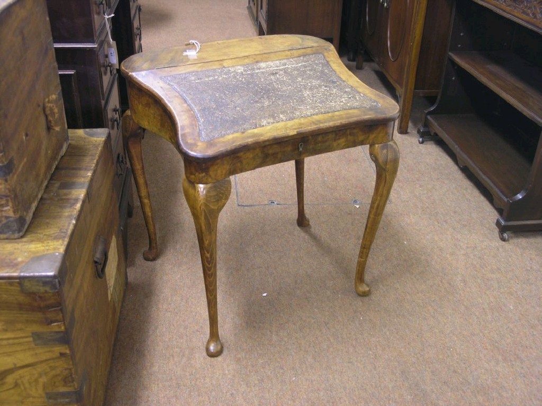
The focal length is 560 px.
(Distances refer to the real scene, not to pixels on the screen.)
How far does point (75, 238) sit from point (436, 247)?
127 centimetres

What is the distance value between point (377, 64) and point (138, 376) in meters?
2.23

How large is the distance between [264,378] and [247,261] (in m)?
0.48

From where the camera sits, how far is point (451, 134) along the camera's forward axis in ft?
8.02

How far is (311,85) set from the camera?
4.81 ft

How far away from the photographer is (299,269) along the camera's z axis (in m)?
1.83

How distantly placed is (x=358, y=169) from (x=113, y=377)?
137 centimetres

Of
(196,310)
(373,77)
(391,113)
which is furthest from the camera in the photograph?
(373,77)

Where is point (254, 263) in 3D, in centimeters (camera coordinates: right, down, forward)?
(-6, 20, 185)

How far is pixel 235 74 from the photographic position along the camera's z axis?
151 cm

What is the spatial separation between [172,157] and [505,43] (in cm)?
157

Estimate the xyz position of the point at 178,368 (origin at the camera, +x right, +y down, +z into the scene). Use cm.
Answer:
(-25, 44, 148)

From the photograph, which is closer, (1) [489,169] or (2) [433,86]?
(1) [489,169]

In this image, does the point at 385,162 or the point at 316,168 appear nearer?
the point at 385,162

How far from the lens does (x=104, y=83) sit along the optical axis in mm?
1654

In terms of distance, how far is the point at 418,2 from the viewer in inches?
95.2

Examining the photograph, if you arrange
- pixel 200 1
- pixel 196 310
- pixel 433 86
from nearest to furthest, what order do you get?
pixel 196 310 → pixel 433 86 → pixel 200 1

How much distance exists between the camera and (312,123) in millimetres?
1282

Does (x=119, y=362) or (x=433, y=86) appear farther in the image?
(x=433, y=86)

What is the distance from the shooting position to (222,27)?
4.02 meters

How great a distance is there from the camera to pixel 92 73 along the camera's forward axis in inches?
61.4

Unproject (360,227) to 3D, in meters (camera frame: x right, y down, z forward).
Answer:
(0.33, 0.09, 2.04)

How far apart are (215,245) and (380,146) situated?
0.49m
